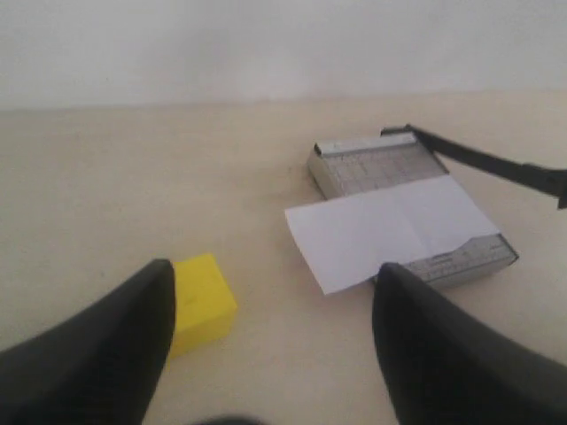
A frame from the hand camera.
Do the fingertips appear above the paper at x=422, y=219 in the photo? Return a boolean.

false

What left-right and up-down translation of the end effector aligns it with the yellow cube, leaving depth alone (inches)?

left: 2.3 inches / down: 5.8 inches

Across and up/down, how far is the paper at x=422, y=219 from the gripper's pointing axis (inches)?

right: 7.3 inches / down: 5.7 inches

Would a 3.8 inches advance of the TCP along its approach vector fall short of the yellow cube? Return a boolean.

true

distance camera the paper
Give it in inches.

20.8 inches

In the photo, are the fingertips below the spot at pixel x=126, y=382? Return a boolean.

false

